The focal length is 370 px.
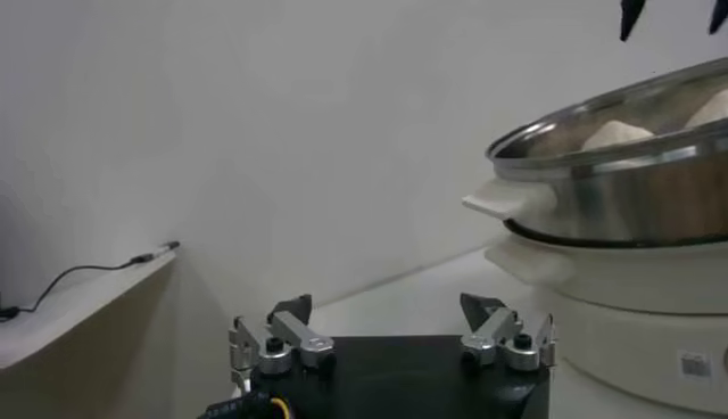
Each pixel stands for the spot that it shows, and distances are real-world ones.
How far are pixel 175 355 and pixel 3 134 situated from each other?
495 mm

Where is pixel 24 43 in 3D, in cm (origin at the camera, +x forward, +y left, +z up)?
(60.9, 56.3, 27.7)

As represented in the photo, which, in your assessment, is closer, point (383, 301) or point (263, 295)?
point (383, 301)

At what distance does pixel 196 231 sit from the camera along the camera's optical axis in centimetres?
68.8

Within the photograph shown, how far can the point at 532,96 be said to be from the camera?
65.5cm

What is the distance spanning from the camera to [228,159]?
66.0 centimetres

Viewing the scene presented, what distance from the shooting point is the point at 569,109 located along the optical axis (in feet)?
1.49

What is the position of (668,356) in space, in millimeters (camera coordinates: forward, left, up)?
(262, -213, -102)

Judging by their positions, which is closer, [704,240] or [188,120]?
[704,240]

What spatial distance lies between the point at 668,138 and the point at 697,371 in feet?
0.54

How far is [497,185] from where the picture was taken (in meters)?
0.33

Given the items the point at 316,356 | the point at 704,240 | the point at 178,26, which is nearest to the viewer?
the point at 316,356

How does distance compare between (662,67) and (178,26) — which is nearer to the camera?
(178,26)

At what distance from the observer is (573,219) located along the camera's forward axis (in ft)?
0.88

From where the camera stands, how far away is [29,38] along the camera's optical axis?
607mm

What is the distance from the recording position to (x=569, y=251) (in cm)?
28.2

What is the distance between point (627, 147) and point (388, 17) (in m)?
0.50

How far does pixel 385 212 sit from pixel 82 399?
728 mm

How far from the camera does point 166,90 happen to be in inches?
24.84

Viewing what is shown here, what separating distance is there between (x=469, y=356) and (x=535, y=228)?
0.617ft

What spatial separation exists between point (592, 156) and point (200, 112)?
60.5 cm

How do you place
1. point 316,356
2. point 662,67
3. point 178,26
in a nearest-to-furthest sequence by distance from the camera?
point 316,356
point 178,26
point 662,67

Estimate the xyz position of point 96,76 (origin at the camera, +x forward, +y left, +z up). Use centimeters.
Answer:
(62.3, 45.7, 22.9)
